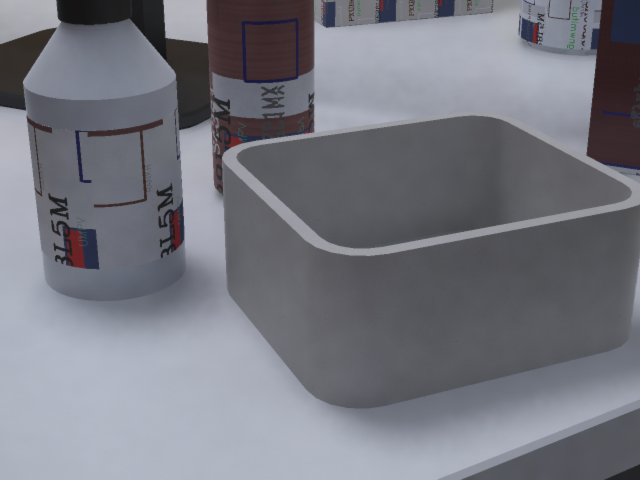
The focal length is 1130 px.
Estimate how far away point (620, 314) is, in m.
0.437
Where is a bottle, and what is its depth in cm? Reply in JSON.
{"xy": [105, 156], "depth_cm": 45.4}
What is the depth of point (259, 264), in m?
0.441
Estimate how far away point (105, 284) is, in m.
0.477
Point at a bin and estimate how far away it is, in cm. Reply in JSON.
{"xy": [434, 286], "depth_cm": 39.4}
